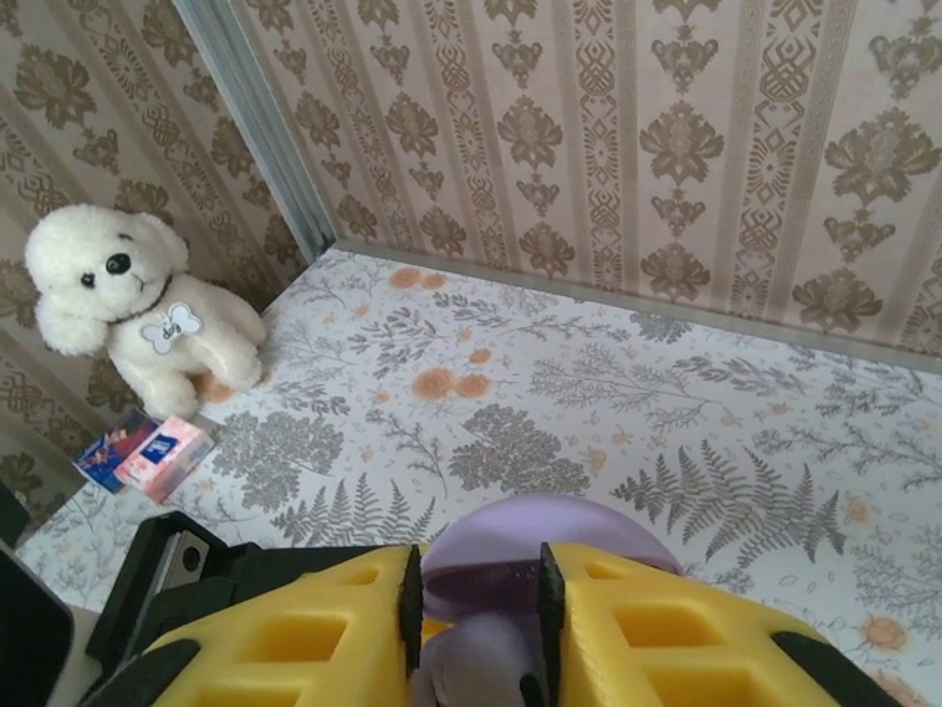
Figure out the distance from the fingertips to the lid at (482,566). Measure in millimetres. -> Estimated at 1mm.
